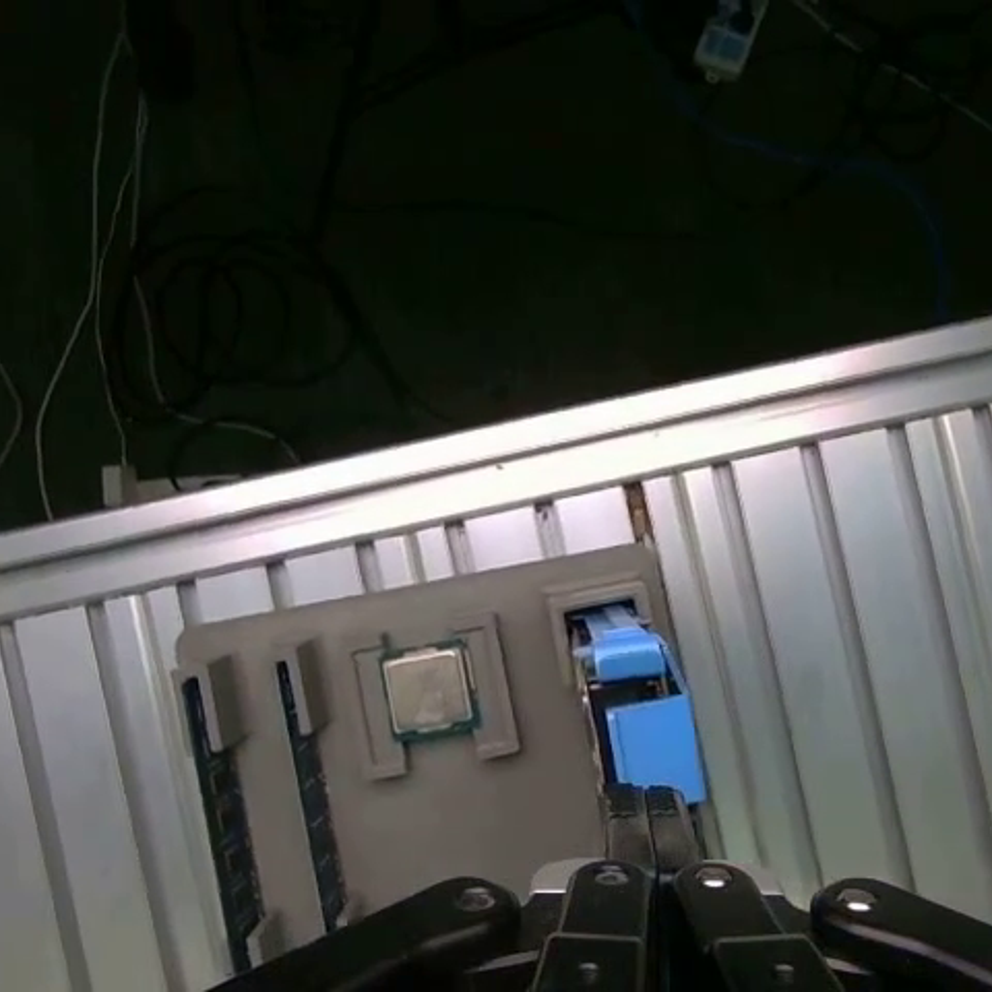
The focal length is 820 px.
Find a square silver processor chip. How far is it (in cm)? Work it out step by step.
Position in the image: (426, 683)
Endpoints: (422, 649), (436, 733)
Span in the image = √((436 − 422)² + (733 − 649)²) = 85 px
True span ≈ 3.5 cm
Distance = focal length × true span / span in the image = 820 × 3.5 / 85 = 33.8 cm
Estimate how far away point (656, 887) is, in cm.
11.8
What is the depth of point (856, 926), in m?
0.103
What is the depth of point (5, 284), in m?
1.186
